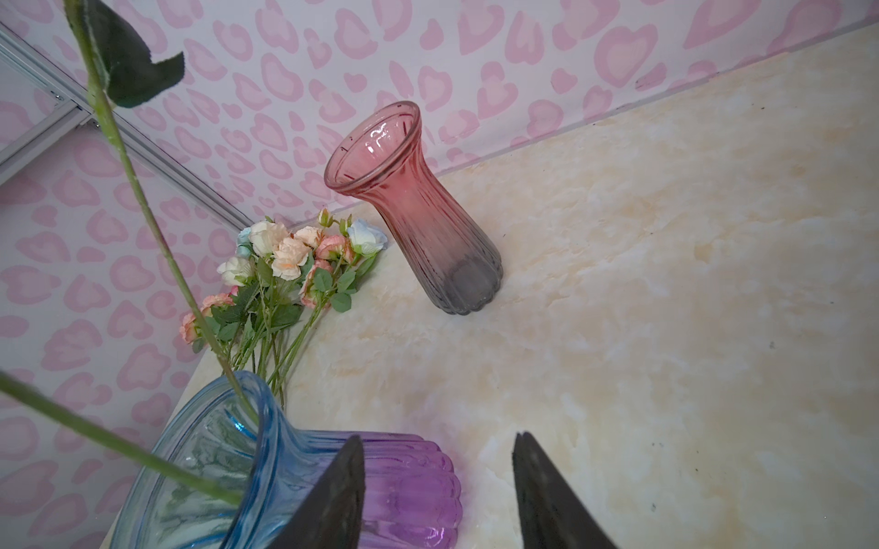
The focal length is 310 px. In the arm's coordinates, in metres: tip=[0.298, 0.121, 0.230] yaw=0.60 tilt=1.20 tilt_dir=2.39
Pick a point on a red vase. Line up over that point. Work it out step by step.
Red vase: pixel (413, 199)
Going straight down, the gripper lands at: (569, 503)
Offset right in the picture ≈ -0.049 m
Offset up in the picture ≈ 0.202 m
Picture right, in the arm's axes = (cos(yaw), sin(yaw)) = (cos(0.60), sin(0.60)) = (0.825, 0.565)
Picture up, in the arm's axes = (-sin(yaw), cos(yaw)) = (-0.565, 0.825)
Move = offset right × picture right + offset up × picture up = -0.049 × (0.825, 0.565) + 0.202 × (-0.565, 0.825) = (-0.155, 0.139) m
Goal = tip + move = (0.298, 0.121) + (-0.155, 0.139) = (0.143, 0.260) m
Distance to move = √((-0.155)² + 0.139²) = 0.208 m
Lined up to begin with (within 0.02 m)? 0.208 ≥ 0.02, so no
